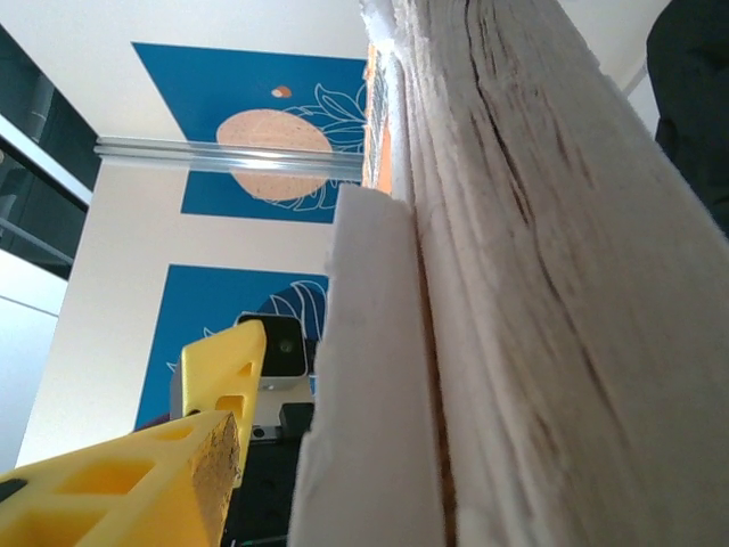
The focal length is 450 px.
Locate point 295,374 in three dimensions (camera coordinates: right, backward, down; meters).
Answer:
(-0.040, -0.266, 0.060)

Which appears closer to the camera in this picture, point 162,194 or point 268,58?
point 268,58

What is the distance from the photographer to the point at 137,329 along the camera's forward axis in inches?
32.40

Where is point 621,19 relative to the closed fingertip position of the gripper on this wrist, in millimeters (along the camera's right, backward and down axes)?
(331, -475, -359)

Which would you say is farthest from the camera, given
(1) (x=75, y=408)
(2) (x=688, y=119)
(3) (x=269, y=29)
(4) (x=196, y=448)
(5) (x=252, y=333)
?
(1) (x=75, y=408)

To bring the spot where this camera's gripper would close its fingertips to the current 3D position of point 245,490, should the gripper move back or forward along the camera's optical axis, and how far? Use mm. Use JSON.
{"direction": "forward", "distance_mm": 107}

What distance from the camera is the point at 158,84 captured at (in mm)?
758

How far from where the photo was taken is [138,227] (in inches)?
34.81

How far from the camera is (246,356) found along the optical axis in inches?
6.32

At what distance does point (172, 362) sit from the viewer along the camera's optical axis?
0.805 metres

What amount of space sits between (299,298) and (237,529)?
65.8cm

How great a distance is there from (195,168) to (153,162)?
88mm

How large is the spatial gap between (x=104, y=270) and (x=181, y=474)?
918 mm

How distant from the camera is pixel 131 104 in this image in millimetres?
810

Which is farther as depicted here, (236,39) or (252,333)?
(236,39)

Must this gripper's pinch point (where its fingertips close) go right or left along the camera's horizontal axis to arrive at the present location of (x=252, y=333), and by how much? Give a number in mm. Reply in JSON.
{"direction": "left", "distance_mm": 42}

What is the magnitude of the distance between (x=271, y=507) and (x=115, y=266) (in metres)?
0.802

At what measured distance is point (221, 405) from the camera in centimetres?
16.4

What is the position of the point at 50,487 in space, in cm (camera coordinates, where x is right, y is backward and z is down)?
(-4.4, -6.3, 3.0)

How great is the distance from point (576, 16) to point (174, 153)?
74.4 cm

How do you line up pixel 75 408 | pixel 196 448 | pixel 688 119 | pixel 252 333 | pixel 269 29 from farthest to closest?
pixel 75 408 → pixel 269 29 → pixel 688 119 → pixel 252 333 → pixel 196 448

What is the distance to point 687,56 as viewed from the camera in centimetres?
37.8

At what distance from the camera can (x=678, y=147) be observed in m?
0.424

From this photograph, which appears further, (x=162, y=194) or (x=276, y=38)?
(x=162, y=194)

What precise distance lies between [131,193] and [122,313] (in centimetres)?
25.0

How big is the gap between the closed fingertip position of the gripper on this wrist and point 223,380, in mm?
83

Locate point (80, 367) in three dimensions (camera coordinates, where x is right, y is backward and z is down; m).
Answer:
(-0.509, -0.801, 0.169)
